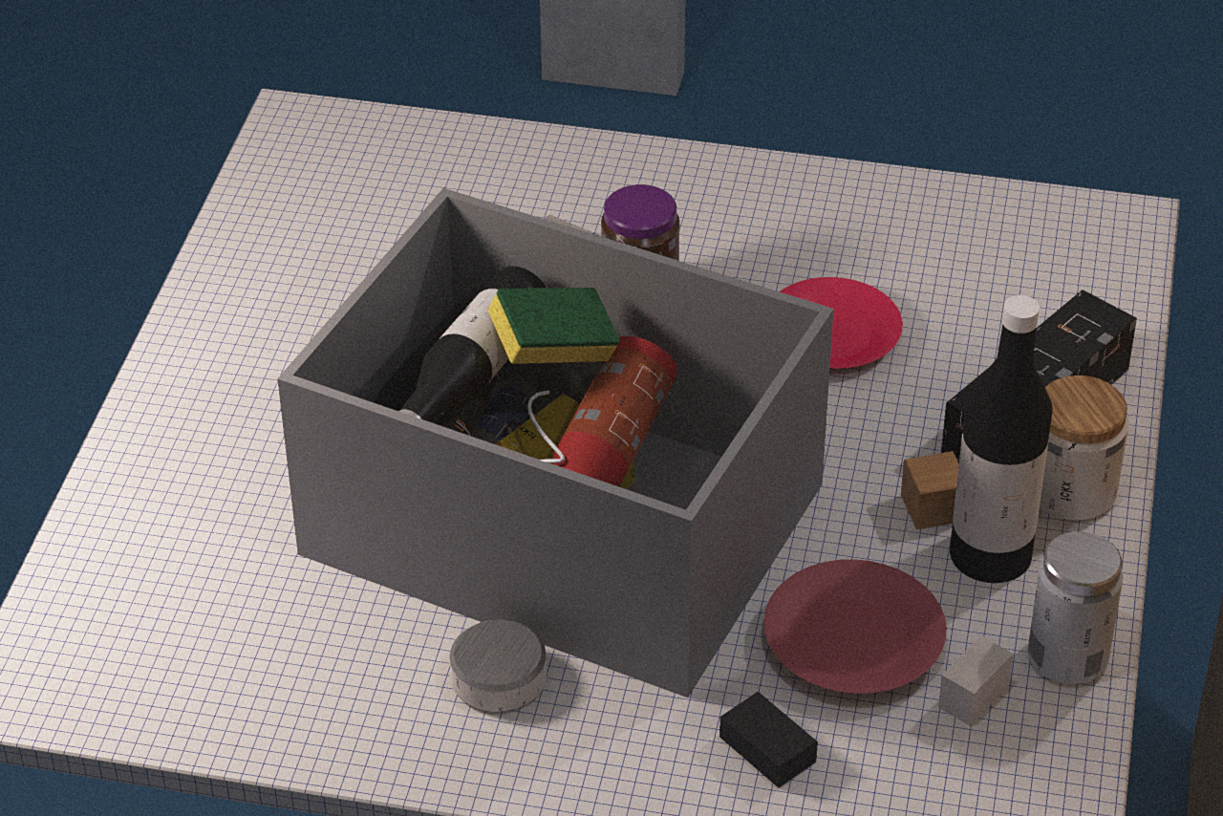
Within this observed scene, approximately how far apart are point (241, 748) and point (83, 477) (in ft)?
1.265

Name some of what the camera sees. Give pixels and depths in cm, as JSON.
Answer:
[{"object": "jar", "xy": [1075, 608], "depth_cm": 238.4}, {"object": "plate", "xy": [855, 626], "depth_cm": 250.3}]

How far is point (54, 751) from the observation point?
2.406m

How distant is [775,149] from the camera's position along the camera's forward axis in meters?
4.454

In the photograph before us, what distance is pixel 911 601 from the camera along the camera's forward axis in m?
2.513

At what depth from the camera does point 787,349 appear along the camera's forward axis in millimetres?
2539

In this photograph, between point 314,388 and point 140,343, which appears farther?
point 140,343

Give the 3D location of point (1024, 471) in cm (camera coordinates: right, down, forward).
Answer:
(36.5, 5.6, 245.5)

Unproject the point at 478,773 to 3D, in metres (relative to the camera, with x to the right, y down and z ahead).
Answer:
(-0.114, 0.314, 2.385)

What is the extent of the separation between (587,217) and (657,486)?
418 millimetres

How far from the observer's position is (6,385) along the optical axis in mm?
4047

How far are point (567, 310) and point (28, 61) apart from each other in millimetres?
2349

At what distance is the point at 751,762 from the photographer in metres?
2.387

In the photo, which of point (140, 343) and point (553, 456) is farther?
point (140, 343)

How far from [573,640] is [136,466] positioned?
0.490 m

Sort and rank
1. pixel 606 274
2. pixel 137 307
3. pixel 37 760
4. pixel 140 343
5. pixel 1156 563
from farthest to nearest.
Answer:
1. pixel 137 307
2. pixel 1156 563
3. pixel 140 343
4. pixel 606 274
5. pixel 37 760

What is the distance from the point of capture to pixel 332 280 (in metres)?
2.870

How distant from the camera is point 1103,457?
2.548 meters
